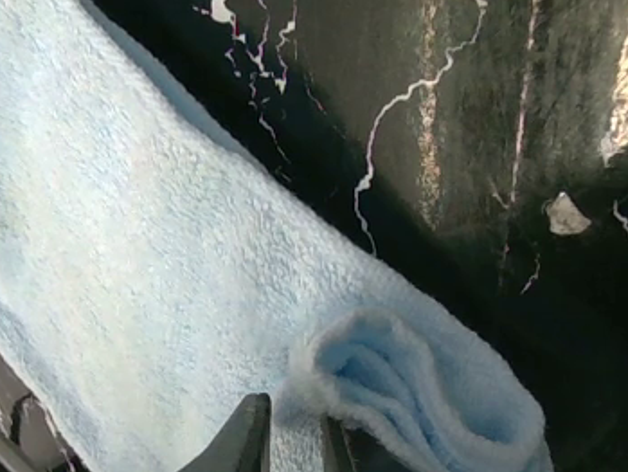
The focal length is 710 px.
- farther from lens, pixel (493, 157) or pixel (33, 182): Pixel (33, 182)
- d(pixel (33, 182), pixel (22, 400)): 21.4 centimetres
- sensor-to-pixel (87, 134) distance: 16.8 centimetres
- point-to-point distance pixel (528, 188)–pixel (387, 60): 3.1 centimetres
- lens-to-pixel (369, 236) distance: 13.5 centimetres
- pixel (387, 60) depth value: 11.7 centimetres
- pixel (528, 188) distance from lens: 10.8 centimetres
